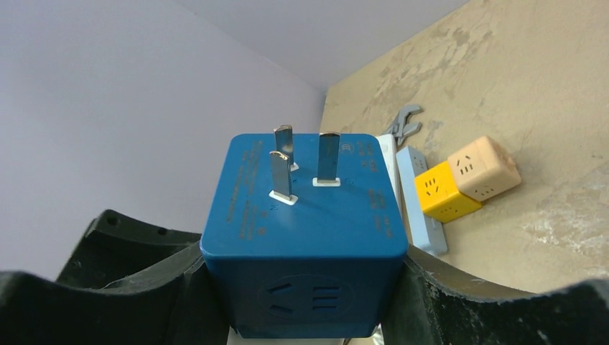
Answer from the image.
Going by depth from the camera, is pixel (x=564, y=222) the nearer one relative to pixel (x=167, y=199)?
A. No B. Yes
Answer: B.
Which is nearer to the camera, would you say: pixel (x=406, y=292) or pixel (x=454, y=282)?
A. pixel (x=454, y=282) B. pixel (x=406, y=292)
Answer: A.
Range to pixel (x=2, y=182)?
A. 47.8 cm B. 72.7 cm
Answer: A.
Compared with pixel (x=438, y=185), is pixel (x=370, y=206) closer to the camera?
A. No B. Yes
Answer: B.
